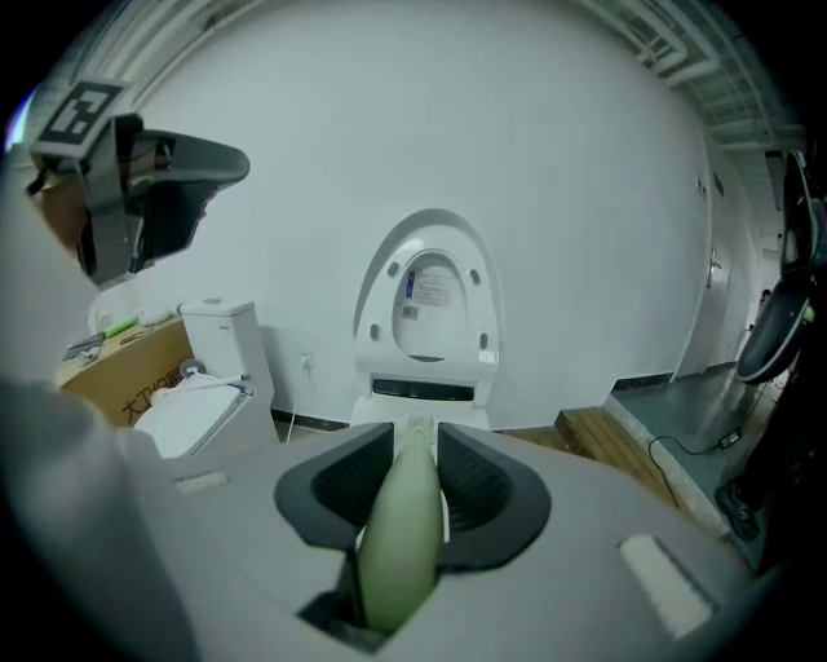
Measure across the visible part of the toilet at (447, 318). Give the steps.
Real size ≈ 40.2 cm
Edge pixels: (354, 316), (502, 320)
Apparent size = √((502 - 354)² + (320 - 316)²) = 148 px
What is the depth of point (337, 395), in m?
0.806
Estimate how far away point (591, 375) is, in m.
0.779
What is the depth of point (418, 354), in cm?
57.8
